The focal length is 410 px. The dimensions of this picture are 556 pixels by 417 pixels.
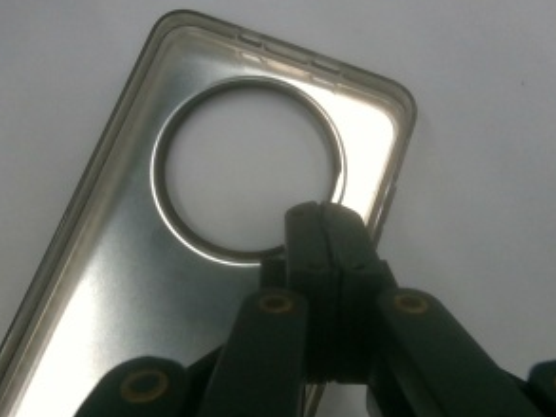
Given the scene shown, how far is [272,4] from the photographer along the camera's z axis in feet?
0.447

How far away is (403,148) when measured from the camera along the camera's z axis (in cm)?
12.6

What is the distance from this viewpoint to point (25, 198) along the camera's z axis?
0.409 ft

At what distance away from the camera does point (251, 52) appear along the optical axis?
5.24 inches

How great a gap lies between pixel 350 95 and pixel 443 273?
61 millimetres

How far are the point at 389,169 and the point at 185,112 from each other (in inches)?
2.59

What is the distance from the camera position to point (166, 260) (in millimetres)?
121

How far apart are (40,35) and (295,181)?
0.097 metres

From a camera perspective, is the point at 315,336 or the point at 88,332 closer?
the point at 315,336

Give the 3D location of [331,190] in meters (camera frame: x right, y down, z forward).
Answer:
(0.016, -0.005, 0.124)

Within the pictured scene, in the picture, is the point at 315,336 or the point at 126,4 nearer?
the point at 315,336

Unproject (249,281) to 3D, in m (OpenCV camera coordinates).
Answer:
(-0.008, 0.021, 0.118)

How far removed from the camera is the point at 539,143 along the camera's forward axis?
0.415ft

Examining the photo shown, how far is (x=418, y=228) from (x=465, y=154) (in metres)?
0.028

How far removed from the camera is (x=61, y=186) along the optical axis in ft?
0.411

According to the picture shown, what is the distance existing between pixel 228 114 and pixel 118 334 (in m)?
0.073

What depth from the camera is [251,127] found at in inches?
5.05

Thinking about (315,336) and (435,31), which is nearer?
(315,336)

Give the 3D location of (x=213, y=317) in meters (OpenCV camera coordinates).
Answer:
(-0.018, 0.031, 0.117)

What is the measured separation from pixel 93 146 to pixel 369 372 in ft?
0.338

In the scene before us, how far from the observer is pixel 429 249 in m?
0.121
